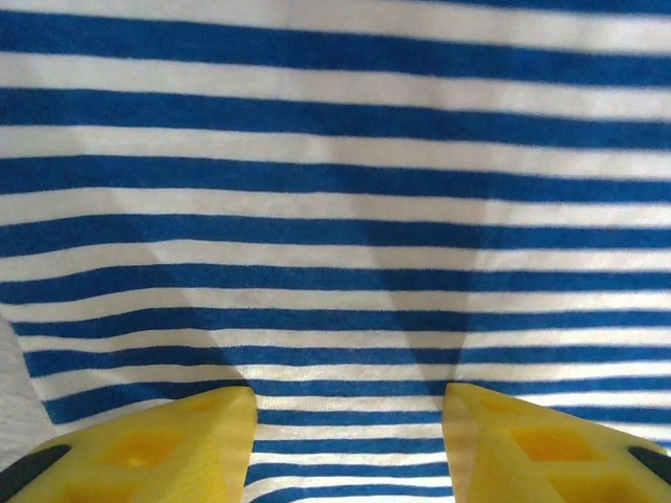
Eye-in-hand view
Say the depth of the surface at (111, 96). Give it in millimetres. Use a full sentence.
Looking through the camera, the surface at (111, 96) is about 60 mm away.

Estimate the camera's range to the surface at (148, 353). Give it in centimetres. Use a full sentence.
The camera is separated from the surface at (148, 353) by 8.5 cm.

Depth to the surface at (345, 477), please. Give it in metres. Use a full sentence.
From where the picture was taken, the surface at (345, 477) is about 0.110 m away.

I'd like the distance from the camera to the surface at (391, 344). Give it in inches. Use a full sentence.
From the lens, the surface at (391, 344) is about 3.4 in away.

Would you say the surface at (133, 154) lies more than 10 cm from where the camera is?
No.

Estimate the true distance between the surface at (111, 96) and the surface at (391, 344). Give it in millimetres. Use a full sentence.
The surface at (111, 96) and the surface at (391, 344) are 67 mm apart.

